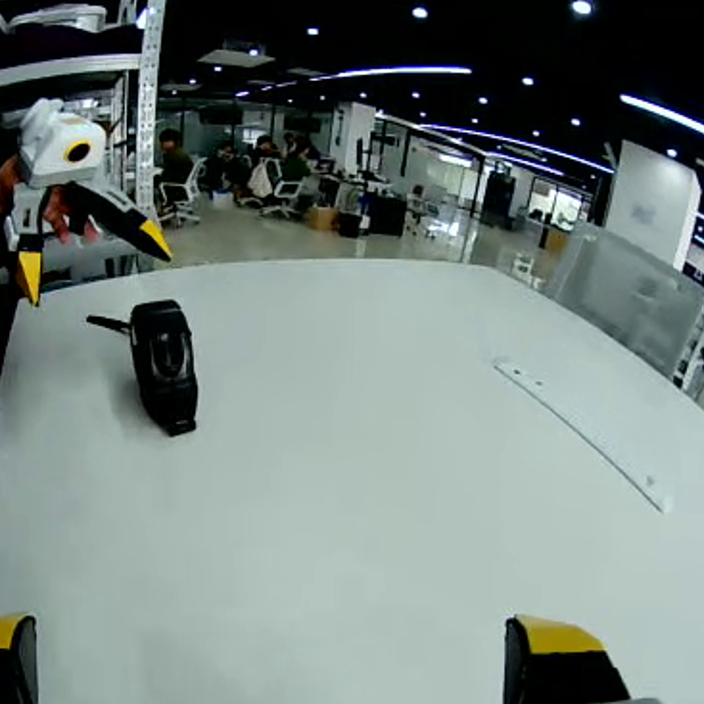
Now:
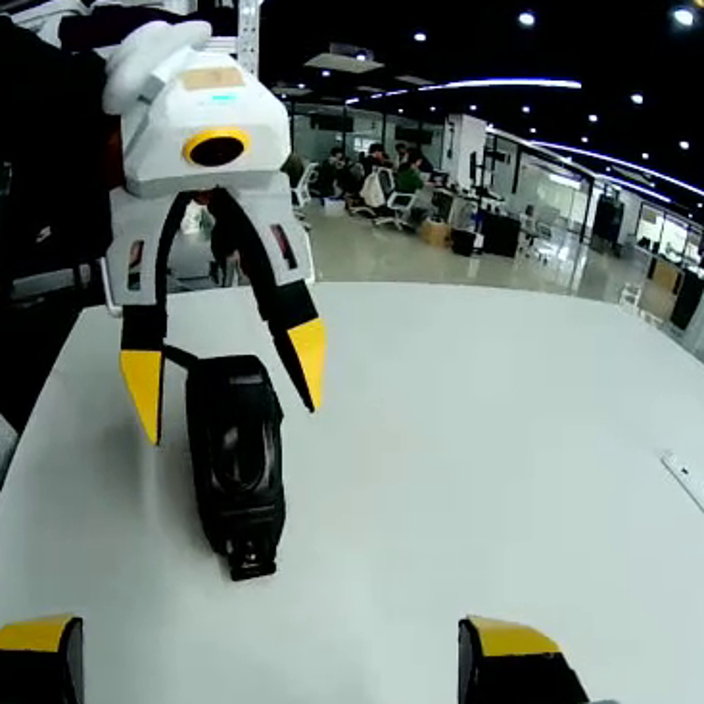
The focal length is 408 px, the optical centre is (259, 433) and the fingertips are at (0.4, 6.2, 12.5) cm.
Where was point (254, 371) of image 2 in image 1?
[171, 306]
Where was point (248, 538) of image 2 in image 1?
[176, 406]
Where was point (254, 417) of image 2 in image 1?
[175, 330]
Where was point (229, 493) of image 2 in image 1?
[163, 377]
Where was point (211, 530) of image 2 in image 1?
[151, 407]
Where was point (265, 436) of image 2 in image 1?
[183, 341]
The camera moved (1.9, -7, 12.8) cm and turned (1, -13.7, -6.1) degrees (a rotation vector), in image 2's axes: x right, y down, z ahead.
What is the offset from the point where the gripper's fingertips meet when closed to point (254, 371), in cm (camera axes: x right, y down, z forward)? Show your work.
Match in image 1: (171, 306)
Lens distortion: too large to triangulate
Estimated depth ≈ 19.6 cm
Right of the camera = (x - centre x) × depth / focal length = (254 - 259) × 19.6 / 408 = -0.2 cm
Down from the camera = (y - centre y) × depth / focal length = (371 - 433) × 19.6 / 408 = -3.0 cm
From the fingertips = (right, down, depth) - fingertips = (-0.2, -3.0, 19.6) - (0.4, 6.2, 12.5) = (-0.6, -9.2, 7.1) cm
Between the fingers? no
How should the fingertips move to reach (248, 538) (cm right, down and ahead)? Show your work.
Match in image 1: (176, 406)
Lens distortion: small
With the camera's turn undone = (176, 406) rotated by (-1, 13.7, 6.1) degrees = (277, 410)
Shift in y = 410 - 538 = -128 px
Pixels from centre = 410 - 433 = -23 px
Depth = (focal length × move down - pixels from centre × move ahead) / shift = (408 × (-7) - (-23) × 12.8) / (-128) = (-2856 - (-294.4)) / (-128) = -2561.6 / (-128) = 20.0 cm
Right of the camera = (x - centre x) × depth / focal length = (248 - 259) × 20.0 / 408 = -0.5 cm
Down from the camera = (y - centre y) × depth / focal length = (538 - 433) × 20.0 / 408 = 5.1 cm
From the fingertips = (right, down, depth) - fingertips = (-0.5, 5.1, 20.0) - (0.4, 6.2, 12.5) = (-0.9, -1.1, 7.5) cm
Between the fingers? no
